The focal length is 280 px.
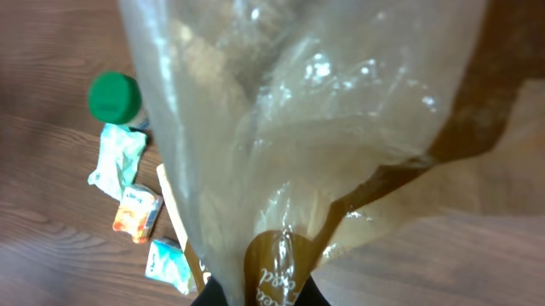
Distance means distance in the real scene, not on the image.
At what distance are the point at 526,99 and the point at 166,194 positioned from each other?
450mm

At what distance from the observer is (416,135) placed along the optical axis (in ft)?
1.009

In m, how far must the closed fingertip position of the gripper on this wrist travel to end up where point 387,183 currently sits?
0.258

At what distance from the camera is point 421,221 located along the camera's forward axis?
1.006 feet

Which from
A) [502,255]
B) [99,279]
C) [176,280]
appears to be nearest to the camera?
[502,255]

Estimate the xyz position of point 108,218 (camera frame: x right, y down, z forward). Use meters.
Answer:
(-0.259, 0.108, 0.440)

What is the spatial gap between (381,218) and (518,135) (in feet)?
0.537

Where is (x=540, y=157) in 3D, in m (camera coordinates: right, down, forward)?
(0.274, 0.006, 0.278)

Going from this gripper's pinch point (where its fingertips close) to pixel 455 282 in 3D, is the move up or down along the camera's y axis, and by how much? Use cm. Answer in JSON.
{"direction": "down", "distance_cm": 10.6}

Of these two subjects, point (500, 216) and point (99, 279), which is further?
point (99, 279)

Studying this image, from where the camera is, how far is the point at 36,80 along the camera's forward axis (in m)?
0.510

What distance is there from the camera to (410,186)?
0.313m

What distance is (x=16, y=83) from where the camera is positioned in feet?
1.724

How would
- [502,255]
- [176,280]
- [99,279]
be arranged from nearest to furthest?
[502,255], [176,280], [99,279]

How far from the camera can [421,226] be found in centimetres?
30.7

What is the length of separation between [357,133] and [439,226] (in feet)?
0.444

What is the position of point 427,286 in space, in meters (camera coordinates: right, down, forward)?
(0.174, 0.149, 0.301)

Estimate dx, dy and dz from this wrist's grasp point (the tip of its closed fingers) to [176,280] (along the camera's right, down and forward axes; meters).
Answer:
(-0.125, 0.137, 0.272)

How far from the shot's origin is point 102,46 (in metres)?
0.465

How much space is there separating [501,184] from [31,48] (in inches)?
30.23

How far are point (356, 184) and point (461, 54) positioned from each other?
18.5cm

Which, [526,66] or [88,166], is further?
[88,166]

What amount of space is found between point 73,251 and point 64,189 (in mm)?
107

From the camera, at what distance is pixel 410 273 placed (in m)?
0.307

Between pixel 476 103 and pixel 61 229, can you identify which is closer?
pixel 476 103

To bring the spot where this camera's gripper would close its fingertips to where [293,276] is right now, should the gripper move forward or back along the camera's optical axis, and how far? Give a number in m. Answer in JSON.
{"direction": "back", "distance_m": 0.030}

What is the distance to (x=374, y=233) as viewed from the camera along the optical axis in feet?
1.052
